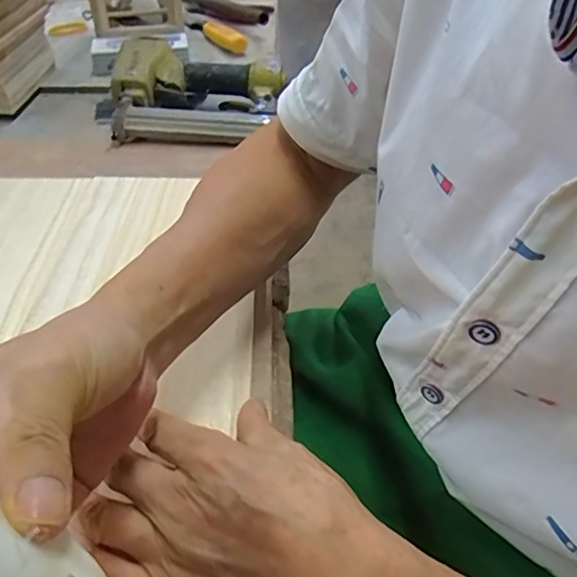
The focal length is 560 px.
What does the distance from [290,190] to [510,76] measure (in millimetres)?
183

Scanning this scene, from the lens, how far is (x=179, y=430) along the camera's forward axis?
10.22 inches

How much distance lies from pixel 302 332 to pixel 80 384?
263 mm

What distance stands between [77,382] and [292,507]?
97 millimetres

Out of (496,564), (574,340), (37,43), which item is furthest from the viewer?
(37,43)

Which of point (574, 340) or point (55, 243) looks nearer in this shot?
point (574, 340)

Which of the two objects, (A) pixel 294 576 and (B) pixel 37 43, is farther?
(B) pixel 37 43

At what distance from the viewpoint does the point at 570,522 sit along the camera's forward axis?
0.756ft

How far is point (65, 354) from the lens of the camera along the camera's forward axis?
0.656 ft

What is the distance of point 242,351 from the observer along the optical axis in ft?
1.169

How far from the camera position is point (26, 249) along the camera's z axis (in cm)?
43.2

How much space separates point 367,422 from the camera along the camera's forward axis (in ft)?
1.166

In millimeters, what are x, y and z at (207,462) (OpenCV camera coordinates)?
(-34, 74, 236)

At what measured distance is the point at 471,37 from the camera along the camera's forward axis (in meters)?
0.213

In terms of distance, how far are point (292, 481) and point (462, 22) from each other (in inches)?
7.79

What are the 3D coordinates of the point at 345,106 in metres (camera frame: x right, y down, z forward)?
(0.033, -0.105, 0.320)

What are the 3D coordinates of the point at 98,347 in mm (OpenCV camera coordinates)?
(-72, 22, 210)

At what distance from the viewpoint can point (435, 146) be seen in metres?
0.233

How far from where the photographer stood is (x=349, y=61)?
30.6 centimetres

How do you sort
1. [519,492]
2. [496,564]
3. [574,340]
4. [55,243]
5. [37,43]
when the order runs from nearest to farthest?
[574,340] → [519,492] → [496,564] → [55,243] → [37,43]

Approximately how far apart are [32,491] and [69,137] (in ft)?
1.795

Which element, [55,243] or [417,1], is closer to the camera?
[417,1]

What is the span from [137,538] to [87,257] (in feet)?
0.821
